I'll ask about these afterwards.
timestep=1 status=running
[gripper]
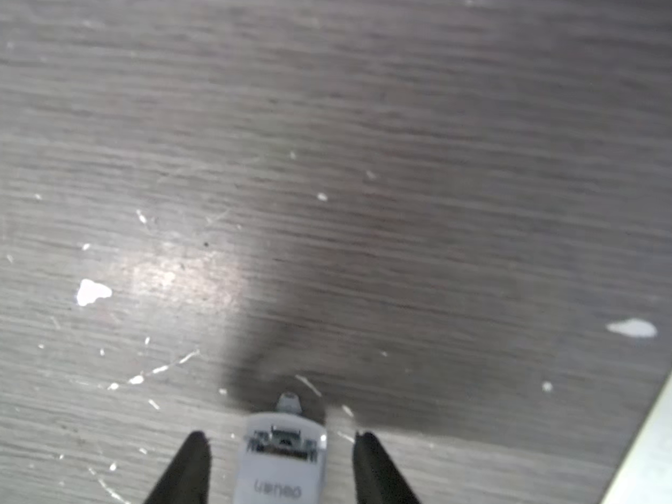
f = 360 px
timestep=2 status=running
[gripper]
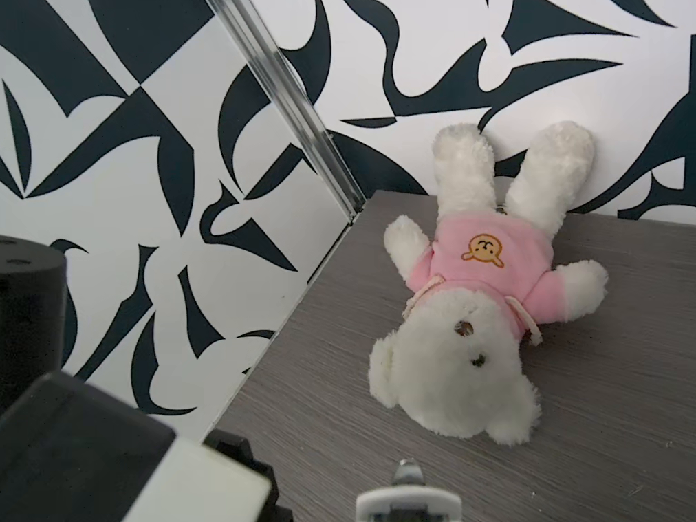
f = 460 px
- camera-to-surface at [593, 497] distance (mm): 326
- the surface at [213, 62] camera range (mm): 625
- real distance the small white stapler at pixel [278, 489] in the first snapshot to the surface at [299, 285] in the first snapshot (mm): 45
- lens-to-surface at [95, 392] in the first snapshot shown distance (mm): 101
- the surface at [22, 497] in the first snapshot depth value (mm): 119
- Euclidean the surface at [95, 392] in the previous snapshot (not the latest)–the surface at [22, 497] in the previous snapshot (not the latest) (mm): 63
